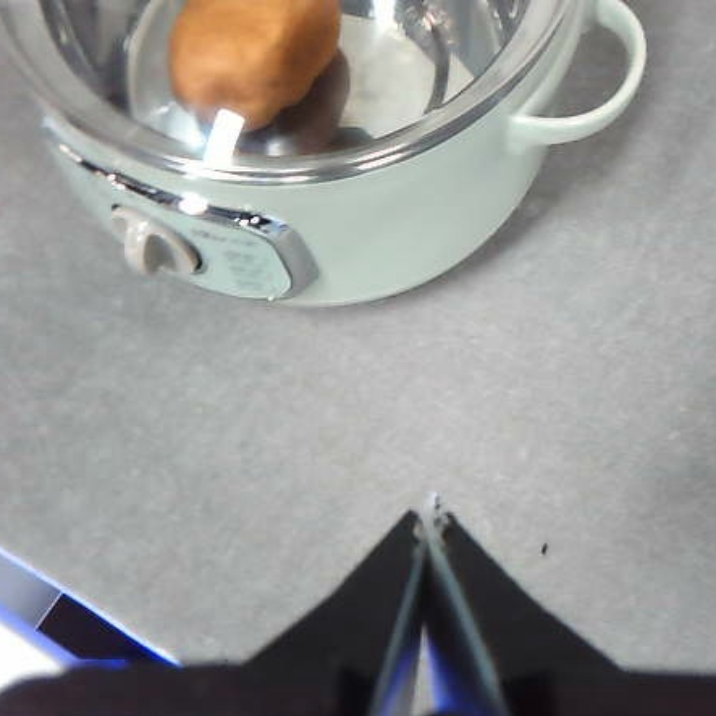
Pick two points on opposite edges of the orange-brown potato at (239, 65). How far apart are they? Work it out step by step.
Actual size: about 7.0 cm
Endpoints: (170, 65), (327, 65)
Size in pixels = 327 - 170 = 157 px
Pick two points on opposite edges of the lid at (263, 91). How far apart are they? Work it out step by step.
Actual size: about 17.3 cm
Endpoints: (37, 91), (505, 91)
Size in pixels = 505 - 37 = 468 px
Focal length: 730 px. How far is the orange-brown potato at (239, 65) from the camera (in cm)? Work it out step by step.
Distance = focal length * actual size / size in pixels = 730 * 7.0 / 157 = 32.5 cm
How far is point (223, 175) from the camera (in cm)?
26.2
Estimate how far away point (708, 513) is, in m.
0.363
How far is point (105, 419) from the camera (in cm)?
37.5
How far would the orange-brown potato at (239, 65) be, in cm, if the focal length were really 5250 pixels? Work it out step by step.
Distance = focal length * actual size / size in pixels = 5250 * 7.0 / 157 = 234.1 cm
